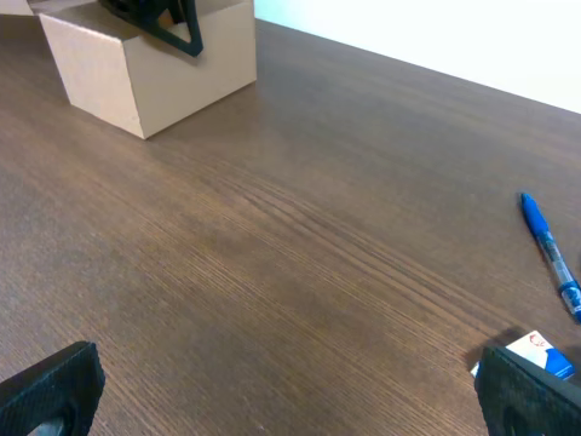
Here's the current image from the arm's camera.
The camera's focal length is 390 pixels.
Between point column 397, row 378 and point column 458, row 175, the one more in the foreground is point column 397, row 378.
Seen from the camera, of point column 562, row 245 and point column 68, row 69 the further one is point column 68, row 69.
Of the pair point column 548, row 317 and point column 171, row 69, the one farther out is point column 171, row 69.
